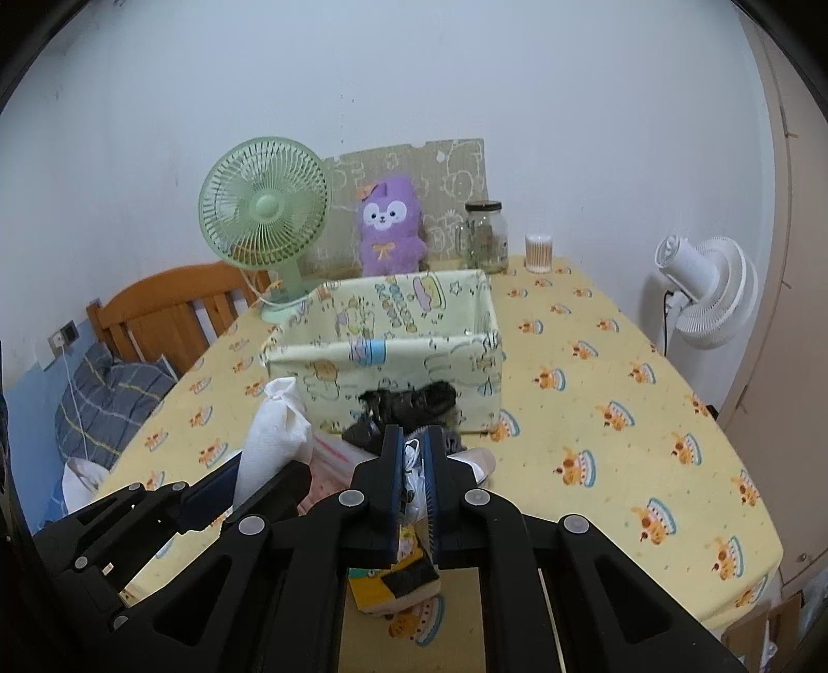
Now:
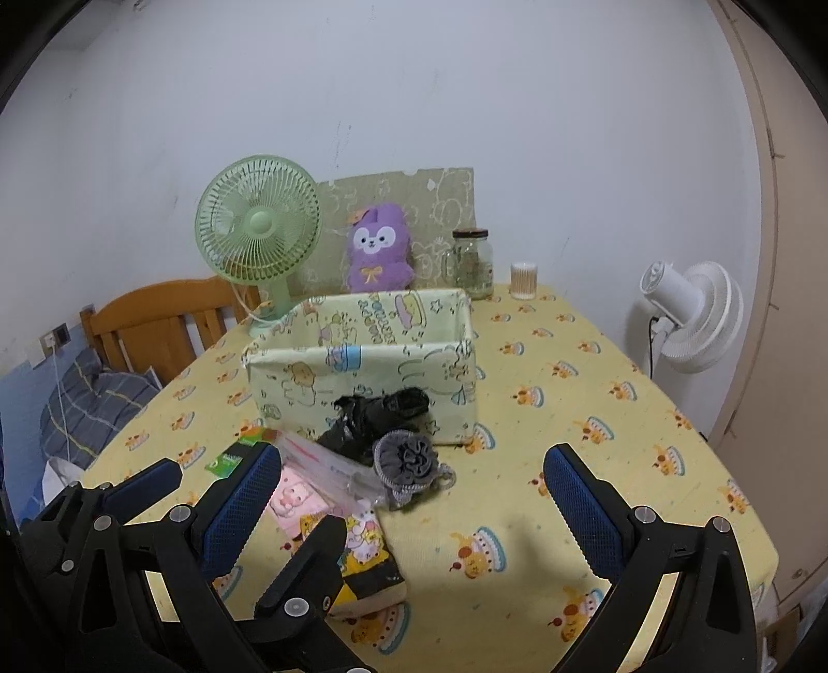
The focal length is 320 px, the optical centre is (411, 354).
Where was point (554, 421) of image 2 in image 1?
[576, 406]
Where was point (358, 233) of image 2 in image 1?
[368, 209]
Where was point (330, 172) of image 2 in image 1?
[336, 148]
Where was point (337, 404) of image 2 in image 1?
[361, 398]
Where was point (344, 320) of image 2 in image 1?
[361, 304]
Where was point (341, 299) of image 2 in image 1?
[357, 283]
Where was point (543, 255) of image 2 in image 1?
[557, 227]
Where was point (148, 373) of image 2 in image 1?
[160, 361]
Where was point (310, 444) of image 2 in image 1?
[336, 441]
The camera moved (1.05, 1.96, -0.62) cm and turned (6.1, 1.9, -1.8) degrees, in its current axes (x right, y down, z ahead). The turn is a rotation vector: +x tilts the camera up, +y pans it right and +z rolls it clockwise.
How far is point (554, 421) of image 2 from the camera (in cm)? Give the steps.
Match in image 1: (576, 406)
Lens distortion: too large to triangulate
Depth by eye ≈ 27.9 cm
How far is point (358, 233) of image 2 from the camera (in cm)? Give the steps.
Match in image 1: (368, 209)
Lens distortion: too large to triangulate
Depth by eye ≈ 62.4 cm
